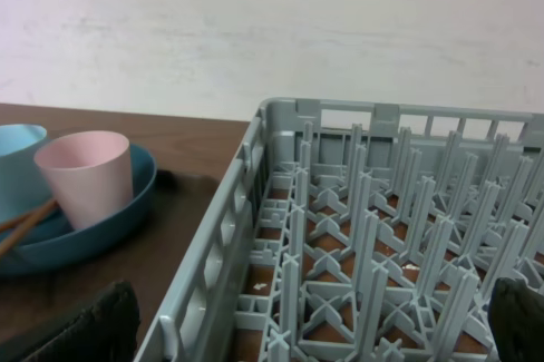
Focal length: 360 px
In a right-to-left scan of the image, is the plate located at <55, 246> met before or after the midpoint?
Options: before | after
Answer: after
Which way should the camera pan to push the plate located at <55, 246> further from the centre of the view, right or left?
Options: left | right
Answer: right
